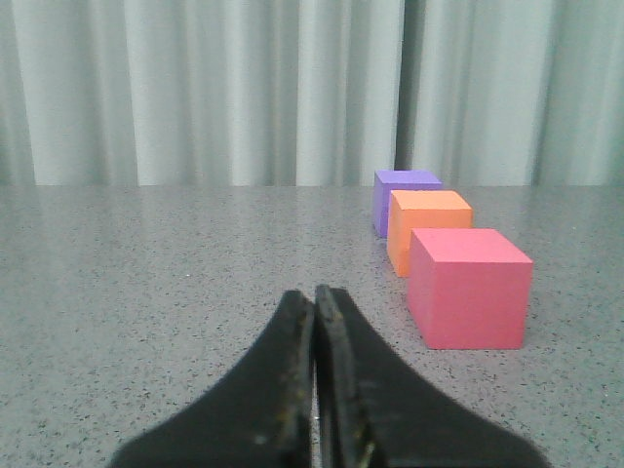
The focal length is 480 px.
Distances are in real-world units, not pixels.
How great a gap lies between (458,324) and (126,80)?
0.587 m

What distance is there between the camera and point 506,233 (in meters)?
0.518

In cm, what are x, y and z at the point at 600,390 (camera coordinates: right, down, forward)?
(16.0, 9.9, 26.9)

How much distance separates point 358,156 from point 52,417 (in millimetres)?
557

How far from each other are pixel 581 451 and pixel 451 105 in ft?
1.865

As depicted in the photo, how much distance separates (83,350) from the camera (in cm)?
30.0

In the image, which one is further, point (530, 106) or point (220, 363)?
point (530, 106)

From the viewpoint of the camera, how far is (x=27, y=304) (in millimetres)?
356

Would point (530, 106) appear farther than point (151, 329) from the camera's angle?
Yes

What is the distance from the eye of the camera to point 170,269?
41.8 cm

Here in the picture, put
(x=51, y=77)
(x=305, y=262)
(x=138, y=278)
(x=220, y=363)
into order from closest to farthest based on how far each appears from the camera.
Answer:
(x=220, y=363) → (x=138, y=278) → (x=305, y=262) → (x=51, y=77)

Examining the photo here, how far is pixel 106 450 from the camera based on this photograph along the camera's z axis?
0.223 m

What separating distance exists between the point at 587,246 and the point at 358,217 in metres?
0.238

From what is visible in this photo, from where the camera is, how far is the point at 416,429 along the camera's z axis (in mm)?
62

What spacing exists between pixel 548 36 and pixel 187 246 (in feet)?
1.848

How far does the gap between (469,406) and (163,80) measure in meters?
0.595

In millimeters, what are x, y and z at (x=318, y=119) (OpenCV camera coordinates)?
(8, -135, 695)

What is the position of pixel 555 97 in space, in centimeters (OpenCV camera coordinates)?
(36.9, -17.4, 73.3)

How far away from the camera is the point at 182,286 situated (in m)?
0.387

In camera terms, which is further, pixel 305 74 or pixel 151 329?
pixel 305 74

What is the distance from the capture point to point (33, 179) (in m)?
0.706

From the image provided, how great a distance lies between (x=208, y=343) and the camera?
308 millimetres

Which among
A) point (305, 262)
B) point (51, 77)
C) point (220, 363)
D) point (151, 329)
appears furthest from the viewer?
point (51, 77)
